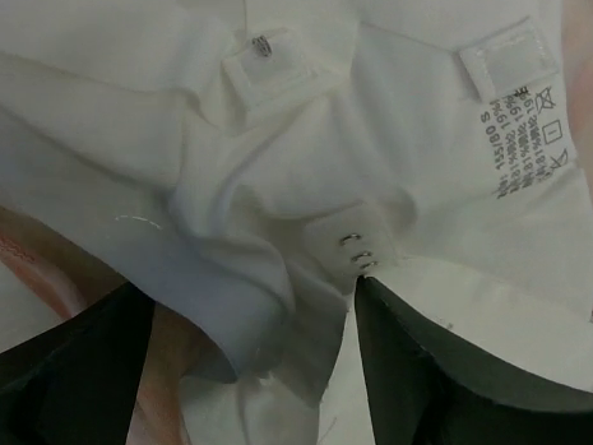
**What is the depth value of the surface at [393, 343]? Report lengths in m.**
Approximately 0.106 m.

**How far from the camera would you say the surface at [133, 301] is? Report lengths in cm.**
I'd say 12.6 cm.

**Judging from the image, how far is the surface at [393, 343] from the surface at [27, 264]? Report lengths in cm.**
Close to 10.0 cm.

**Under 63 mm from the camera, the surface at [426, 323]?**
no

